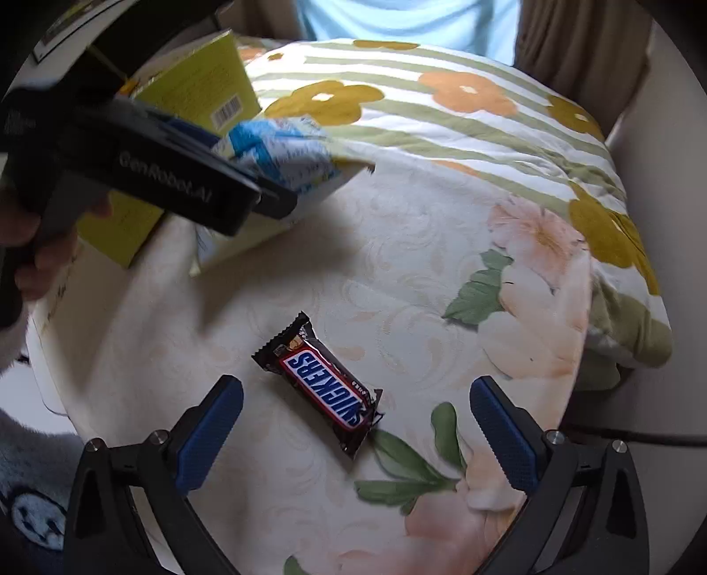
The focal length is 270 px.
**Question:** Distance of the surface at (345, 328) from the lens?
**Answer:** 165 millimetres

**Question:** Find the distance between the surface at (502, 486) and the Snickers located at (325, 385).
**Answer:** 122 millimetres

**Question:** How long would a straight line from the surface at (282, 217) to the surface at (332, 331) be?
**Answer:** 74 millimetres

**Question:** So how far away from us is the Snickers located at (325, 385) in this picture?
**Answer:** 137 millimetres

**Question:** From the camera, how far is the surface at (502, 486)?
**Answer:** 114 millimetres

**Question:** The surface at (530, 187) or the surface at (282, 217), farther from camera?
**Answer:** The surface at (530, 187)

